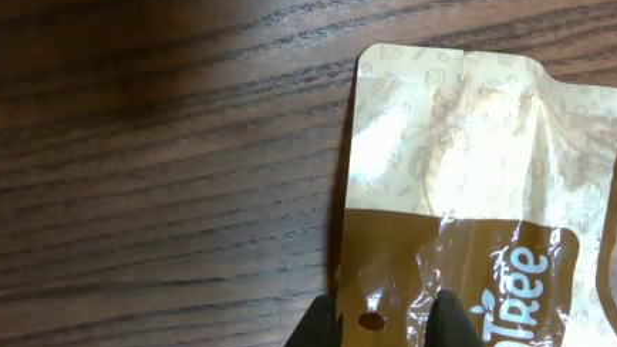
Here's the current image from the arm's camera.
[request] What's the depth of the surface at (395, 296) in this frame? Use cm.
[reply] About 13.1 centimeters.
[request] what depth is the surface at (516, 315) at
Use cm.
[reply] About 12.8 centimeters.
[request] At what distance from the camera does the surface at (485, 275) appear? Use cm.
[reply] About 12.7 centimeters.
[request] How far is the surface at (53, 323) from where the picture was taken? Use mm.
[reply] About 134 millimeters.
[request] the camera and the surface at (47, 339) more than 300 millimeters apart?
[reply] No.
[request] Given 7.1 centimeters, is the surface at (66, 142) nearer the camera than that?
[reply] No.
